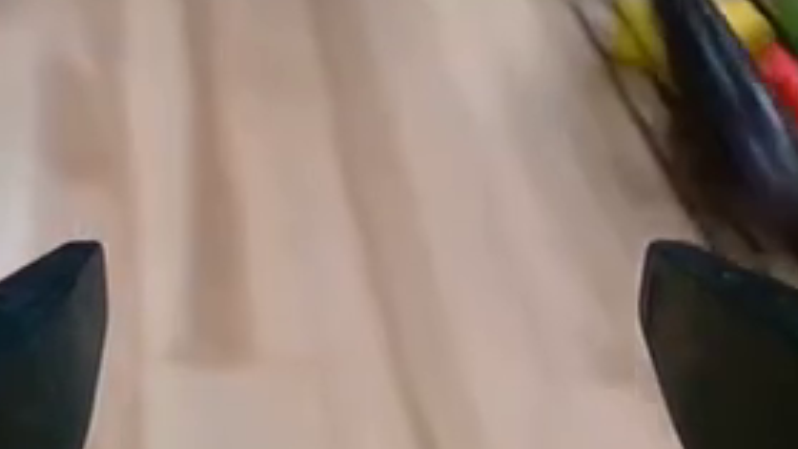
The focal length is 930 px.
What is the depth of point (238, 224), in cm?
39.7
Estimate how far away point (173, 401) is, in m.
0.34
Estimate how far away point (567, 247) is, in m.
0.42
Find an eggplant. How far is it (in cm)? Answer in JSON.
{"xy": [725, 110], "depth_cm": 46.7}
